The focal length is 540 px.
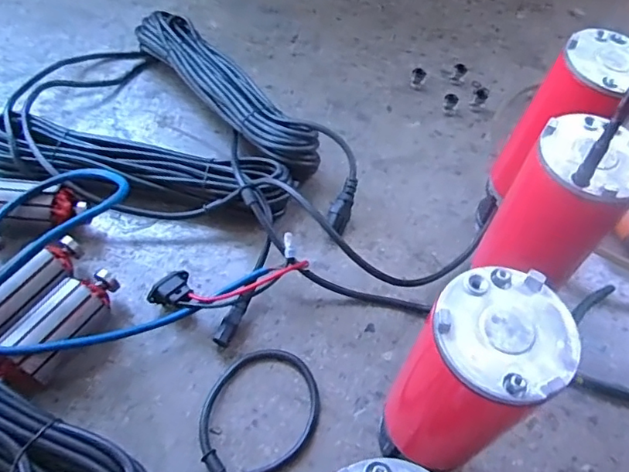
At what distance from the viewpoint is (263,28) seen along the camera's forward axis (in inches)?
31.60

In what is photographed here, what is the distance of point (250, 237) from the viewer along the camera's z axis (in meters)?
0.597

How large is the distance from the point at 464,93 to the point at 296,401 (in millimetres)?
488

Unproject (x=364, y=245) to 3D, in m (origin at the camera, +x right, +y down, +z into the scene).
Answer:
(0.055, 0.011, 0.596)

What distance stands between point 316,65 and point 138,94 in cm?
24.6

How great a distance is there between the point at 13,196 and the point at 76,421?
0.761ft

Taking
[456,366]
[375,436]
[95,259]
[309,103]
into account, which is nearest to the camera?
[456,366]

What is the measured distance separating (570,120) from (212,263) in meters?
0.364

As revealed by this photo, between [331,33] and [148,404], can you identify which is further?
[331,33]

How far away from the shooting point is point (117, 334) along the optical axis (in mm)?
480

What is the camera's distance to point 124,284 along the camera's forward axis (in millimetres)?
551

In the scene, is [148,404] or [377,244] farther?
[377,244]

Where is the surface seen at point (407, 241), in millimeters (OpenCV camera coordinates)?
(104, 7, 604)

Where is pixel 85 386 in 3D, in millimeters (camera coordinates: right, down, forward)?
(-205, 135, 491)

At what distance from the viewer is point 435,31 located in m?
0.833

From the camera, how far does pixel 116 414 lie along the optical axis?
481mm

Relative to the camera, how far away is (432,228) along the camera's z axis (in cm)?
61.5

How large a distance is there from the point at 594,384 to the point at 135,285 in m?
0.461

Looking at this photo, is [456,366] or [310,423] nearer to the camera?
[456,366]

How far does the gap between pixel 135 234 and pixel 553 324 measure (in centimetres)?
44.7

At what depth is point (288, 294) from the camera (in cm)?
55.6

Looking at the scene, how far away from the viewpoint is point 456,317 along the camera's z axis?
0.283 metres

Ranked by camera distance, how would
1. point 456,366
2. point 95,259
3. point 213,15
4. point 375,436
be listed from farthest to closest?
point 213,15 → point 95,259 → point 375,436 → point 456,366
